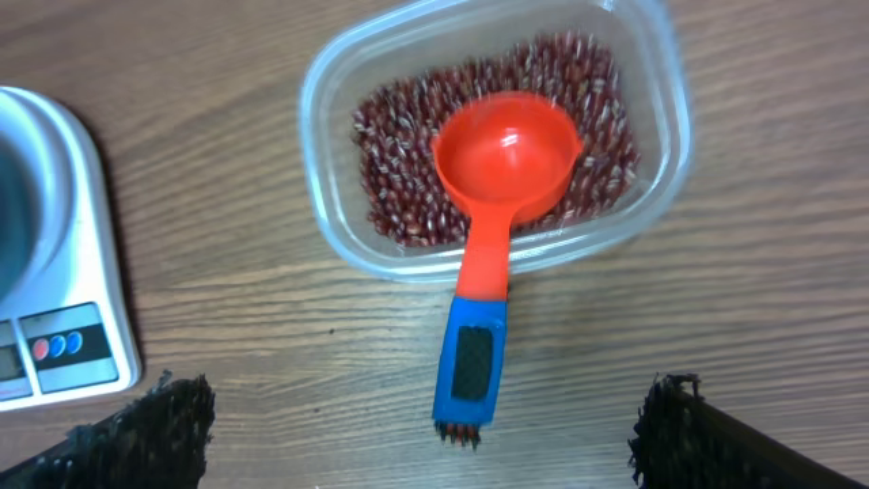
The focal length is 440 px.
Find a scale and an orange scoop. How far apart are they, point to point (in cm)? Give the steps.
Scale: at (68, 345), depth ≈ 29.4 cm
Orange scoop: at (508, 144), depth ≈ 22.4 cm
Offset in the image plane ≈ 30.8 cm
Depth offset = 29.4 - 22.4 = 7.0 cm
Total distance = sqrt(offset in the image plane^2 + depth offset^2) = sqrt(30.8^2 + 7.0^2) = 31.6 cm
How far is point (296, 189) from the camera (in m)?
0.28
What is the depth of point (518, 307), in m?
0.25
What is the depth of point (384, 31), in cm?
19.2
